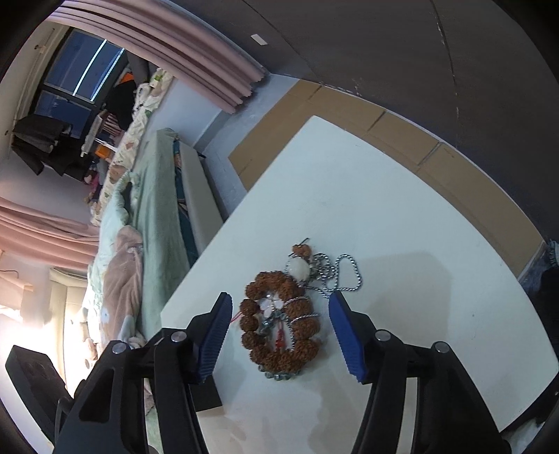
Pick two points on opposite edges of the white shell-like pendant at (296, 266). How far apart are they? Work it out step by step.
Real size ~ 2.1 cm
Opposite edges: (289, 260), (309, 277)
Apparent size = sqrt((309 - 289)**2 + (277 - 260)**2) = 26 px
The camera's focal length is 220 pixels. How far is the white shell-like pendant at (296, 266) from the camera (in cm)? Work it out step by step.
Distance from the camera = focal length * real size / apparent size = 220 * 2.1 / 26 = 17.8 cm
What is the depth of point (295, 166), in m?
0.231
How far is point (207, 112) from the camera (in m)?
1.384
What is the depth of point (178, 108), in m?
1.248
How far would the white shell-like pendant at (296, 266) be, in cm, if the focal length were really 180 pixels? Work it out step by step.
Distance from the camera = focal length * real size / apparent size = 180 * 2.1 / 26 = 14.5 cm
